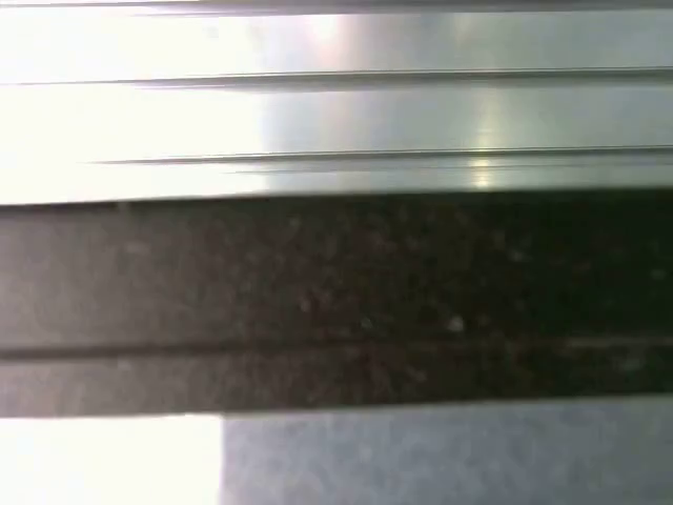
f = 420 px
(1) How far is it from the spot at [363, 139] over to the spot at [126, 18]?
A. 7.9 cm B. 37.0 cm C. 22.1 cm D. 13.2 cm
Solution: D
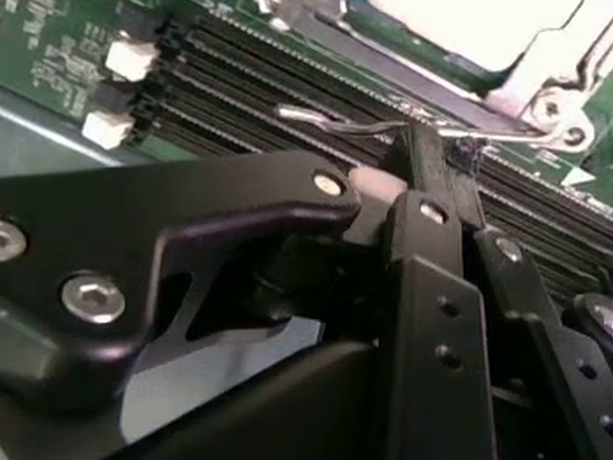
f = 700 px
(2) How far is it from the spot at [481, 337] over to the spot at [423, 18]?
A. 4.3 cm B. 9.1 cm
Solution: B
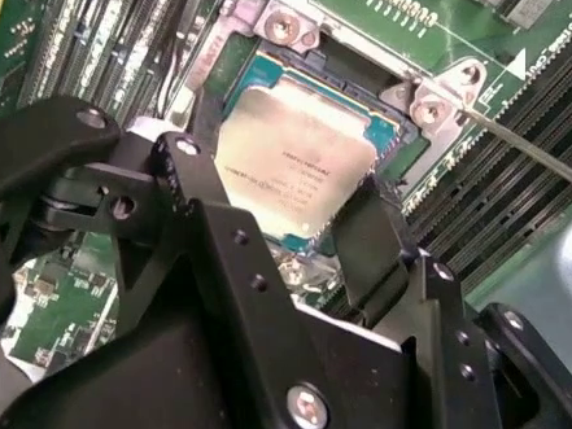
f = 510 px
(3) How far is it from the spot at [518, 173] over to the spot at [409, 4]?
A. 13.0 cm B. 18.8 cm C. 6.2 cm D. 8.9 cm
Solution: C
